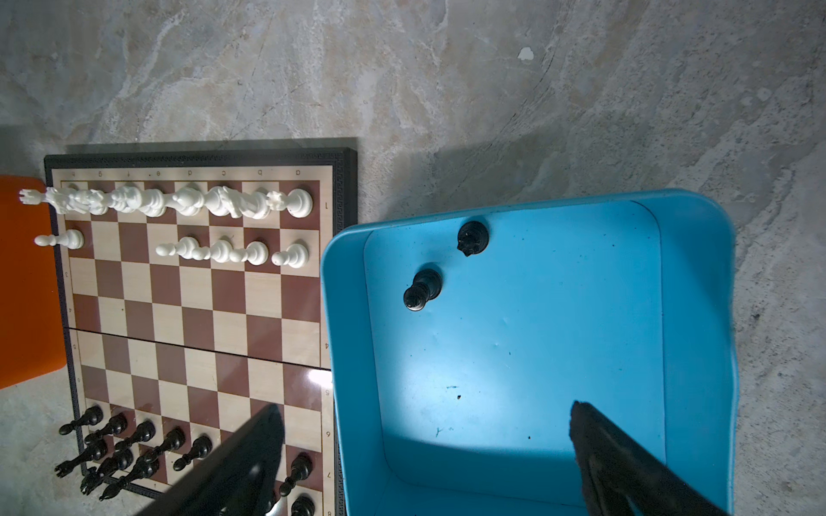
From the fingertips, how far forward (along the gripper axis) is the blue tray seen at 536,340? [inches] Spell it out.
Three inches.

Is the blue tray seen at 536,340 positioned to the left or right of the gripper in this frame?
Right.

